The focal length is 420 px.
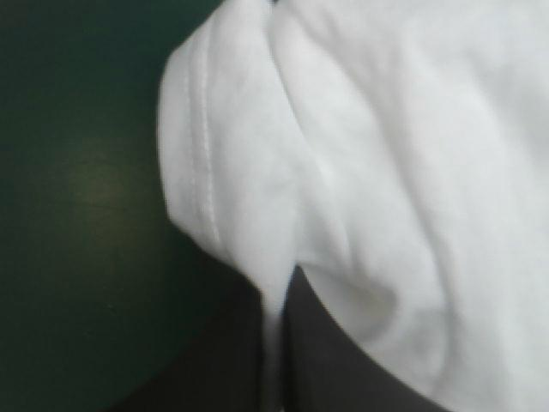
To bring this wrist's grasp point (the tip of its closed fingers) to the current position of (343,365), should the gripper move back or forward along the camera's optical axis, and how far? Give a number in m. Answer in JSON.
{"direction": "back", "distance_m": 0.049}

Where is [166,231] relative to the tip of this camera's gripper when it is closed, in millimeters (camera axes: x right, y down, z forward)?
(-38, -15, 28)

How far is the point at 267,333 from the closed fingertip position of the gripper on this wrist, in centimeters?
2.3

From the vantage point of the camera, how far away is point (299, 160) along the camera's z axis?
111mm

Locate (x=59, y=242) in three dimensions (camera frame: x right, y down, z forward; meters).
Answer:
(-0.075, 0.020, 0.151)

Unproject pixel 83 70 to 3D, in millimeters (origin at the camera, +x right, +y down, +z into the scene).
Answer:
(-59, -36, 135)

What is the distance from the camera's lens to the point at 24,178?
145mm

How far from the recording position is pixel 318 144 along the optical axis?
112 millimetres

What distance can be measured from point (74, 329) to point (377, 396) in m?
0.134

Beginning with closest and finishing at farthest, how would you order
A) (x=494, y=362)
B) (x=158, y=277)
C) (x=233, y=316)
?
1. (x=233, y=316)
2. (x=494, y=362)
3. (x=158, y=277)

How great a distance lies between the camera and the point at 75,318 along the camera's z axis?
158 mm

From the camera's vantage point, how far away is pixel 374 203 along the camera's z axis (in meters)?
0.113

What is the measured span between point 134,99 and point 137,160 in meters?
0.020

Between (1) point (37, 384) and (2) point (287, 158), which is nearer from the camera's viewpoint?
(2) point (287, 158)

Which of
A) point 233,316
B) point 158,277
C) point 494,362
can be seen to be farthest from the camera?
point 158,277

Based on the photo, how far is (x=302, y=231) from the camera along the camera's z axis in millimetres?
114

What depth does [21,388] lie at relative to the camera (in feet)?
0.544

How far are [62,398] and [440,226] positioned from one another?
15.4cm

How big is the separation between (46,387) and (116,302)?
0.155 ft

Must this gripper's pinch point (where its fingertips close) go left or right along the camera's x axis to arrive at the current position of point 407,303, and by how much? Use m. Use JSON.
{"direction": "right", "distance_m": 0.035}

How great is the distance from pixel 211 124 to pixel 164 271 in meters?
0.066

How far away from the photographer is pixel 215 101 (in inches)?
4.36

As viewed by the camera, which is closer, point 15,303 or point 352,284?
point 352,284

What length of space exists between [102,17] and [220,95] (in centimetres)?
5.1

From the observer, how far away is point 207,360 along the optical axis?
0.073 meters

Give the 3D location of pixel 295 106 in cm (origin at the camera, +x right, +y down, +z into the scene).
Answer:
(0.6, -2.1, 11.1)

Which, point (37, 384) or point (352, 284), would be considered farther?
point (37, 384)
